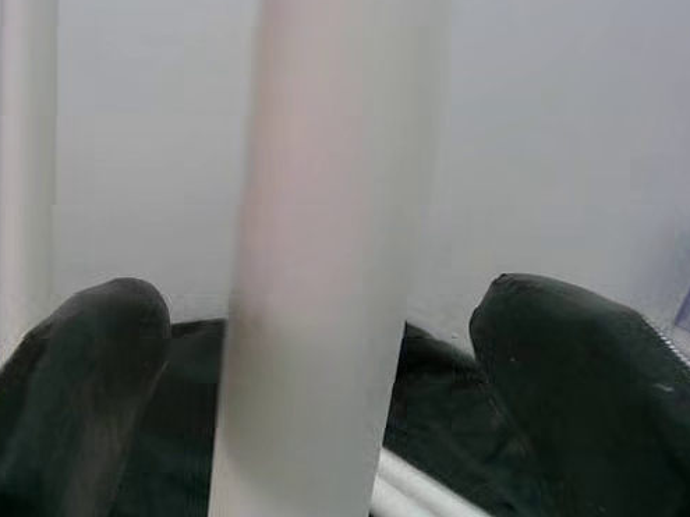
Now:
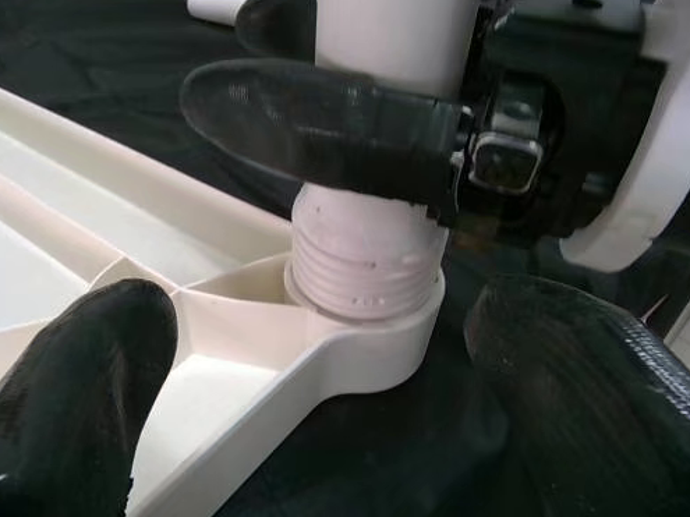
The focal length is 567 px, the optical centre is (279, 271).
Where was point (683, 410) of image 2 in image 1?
on the gripper
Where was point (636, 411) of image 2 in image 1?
on the gripper
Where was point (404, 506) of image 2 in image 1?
out of view
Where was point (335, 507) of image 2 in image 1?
out of view
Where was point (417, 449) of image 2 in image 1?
out of view
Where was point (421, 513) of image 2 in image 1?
out of view
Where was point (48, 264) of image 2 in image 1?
out of view
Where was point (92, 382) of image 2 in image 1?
on the gripper
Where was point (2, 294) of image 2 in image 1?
out of view
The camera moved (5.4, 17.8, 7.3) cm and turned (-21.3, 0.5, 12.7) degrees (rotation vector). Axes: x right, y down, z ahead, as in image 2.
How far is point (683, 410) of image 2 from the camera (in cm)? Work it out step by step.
Match in image 1: it moves with the camera, so can't triangulate
Depth by eye: about 6.0 cm
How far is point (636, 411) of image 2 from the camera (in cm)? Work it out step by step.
Match in image 1: it moves with the camera, so can't triangulate
Depth by eye: about 6.3 cm
